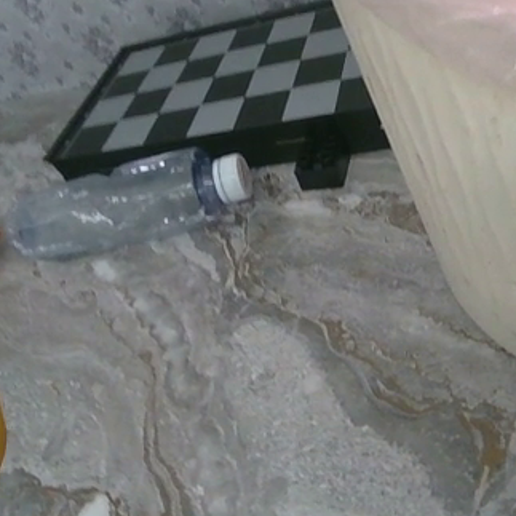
Which vertical edge of the frame is not the closest one to the bottle at (x=166, y=194), left or right? Format: JSON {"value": "right"}
I want to add a text label beside the bottle at (x=166, y=194) on its side away from the gripper. Should it go to the left or right of the bottle at (x=166, y=194)? Format: JSON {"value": "left"}
